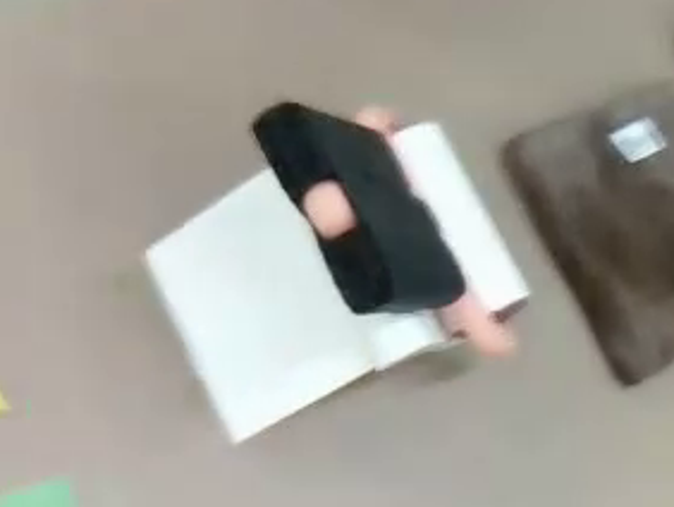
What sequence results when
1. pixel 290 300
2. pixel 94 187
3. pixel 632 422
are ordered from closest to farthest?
pixel 290 300
pixel 94 187
pixel 632 422

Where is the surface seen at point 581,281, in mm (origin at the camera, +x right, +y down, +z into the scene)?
(141, 16, 487)

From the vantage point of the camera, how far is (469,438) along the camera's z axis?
43.8cm

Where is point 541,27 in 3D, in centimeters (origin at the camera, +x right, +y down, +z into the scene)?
(13.6, -15.5, 56.6)

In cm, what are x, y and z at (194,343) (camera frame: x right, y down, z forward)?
(-6.8, 4.2, 40.7)

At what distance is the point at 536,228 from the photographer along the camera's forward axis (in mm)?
499

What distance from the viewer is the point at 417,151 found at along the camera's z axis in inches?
16.65

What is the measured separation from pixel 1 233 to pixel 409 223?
8.07 inches

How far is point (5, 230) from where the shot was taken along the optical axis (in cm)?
40.4

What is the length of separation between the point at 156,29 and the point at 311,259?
0.182m

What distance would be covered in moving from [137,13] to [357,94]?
13.5 cm

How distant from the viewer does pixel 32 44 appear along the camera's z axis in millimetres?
444

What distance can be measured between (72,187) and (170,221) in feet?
0.173

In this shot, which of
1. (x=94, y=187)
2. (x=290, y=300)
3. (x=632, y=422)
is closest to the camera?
(x=290, y=300)

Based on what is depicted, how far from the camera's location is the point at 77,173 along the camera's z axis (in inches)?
16.78

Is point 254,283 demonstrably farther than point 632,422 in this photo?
No

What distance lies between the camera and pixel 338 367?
374 mm

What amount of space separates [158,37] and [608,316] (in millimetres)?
300

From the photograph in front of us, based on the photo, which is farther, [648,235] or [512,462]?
[648,235]

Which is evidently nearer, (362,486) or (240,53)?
(362,486)

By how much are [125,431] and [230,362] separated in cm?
5.9

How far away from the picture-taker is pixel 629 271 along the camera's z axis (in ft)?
1.628

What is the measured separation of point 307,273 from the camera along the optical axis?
0.380 m
